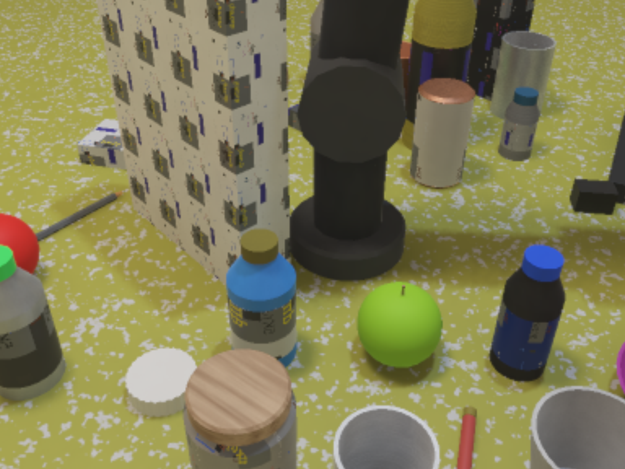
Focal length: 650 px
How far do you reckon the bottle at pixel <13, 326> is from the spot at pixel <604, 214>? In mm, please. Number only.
634
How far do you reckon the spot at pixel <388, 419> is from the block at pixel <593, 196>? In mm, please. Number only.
436
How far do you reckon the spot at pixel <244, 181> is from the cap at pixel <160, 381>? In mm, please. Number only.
180
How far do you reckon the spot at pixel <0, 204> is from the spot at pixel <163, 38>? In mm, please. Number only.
352
